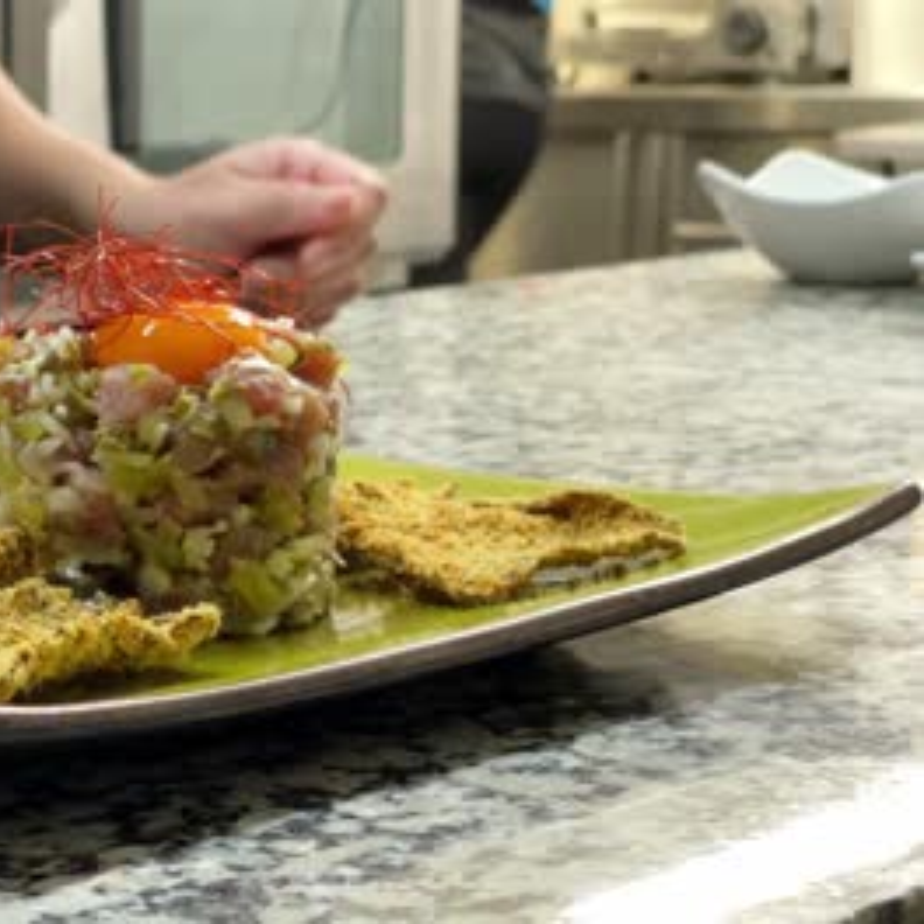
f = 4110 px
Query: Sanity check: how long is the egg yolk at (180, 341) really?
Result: 3.8 cm
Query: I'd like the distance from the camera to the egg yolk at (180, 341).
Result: 88.9 cm
